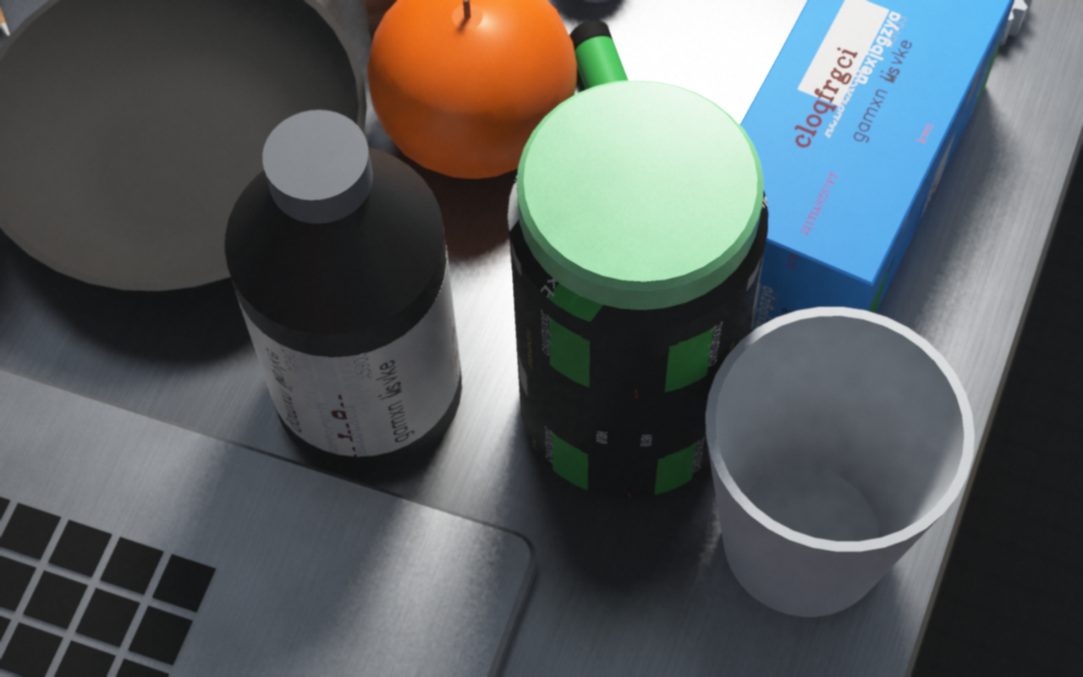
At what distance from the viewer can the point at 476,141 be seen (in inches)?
26.07

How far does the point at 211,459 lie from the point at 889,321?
0.772ft

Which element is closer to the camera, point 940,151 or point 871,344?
point 871,344

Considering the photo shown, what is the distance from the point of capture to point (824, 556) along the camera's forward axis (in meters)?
0.549

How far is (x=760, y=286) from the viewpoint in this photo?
0.649 m

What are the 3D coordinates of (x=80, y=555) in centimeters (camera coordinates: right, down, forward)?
(-15.4, 7.2, 63.0)

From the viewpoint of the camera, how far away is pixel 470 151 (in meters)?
0.665

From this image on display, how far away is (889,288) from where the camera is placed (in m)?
0.686

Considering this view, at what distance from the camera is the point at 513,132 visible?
0.663 metres

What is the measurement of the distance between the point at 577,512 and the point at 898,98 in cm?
17.9

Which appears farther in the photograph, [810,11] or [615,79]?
[615,79]

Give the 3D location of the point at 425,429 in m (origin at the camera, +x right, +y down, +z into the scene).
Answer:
(-0.040, 0.031, 0.644)

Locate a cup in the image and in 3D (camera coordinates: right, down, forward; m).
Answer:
(832,454), at (0.098, 0.039, 0.640)

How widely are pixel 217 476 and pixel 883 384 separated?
0.226m

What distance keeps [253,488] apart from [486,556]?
8.3 centimetres

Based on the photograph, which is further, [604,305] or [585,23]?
[585,23]

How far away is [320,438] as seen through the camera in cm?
63.5

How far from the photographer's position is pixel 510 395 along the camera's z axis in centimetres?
66.9

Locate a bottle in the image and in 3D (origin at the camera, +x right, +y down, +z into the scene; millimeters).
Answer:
(347,295), at (-57, -13, 555)
